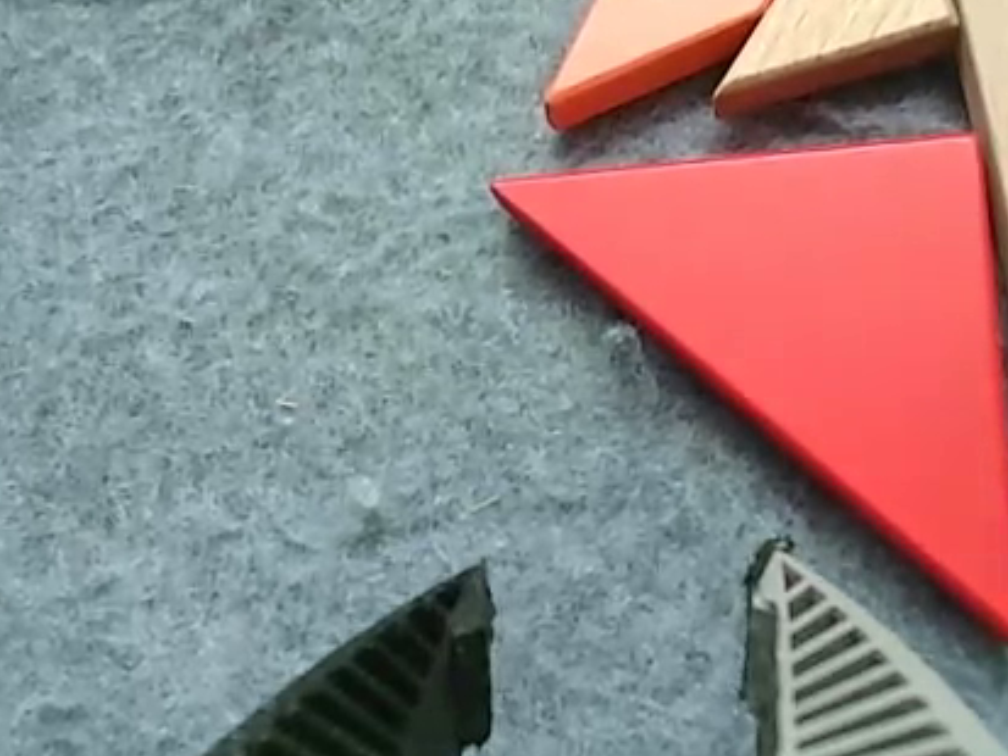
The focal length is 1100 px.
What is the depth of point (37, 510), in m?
0.177
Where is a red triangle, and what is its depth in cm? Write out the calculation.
Pixel: (818, 279)
Opposite edges: (757, 415), (979, 159)
Size in pixels = √((979 - 757)² + (415 - 159)²) = 339 px
True size ≈ 4.5 cm
Depth = focal length · true size / size in pixels = 1100 · 4.5 / 339 = 14.6 cm
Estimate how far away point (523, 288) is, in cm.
16.6
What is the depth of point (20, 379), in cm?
18.3
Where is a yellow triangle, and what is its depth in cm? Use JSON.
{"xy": [860, 8], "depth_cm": 15.4}
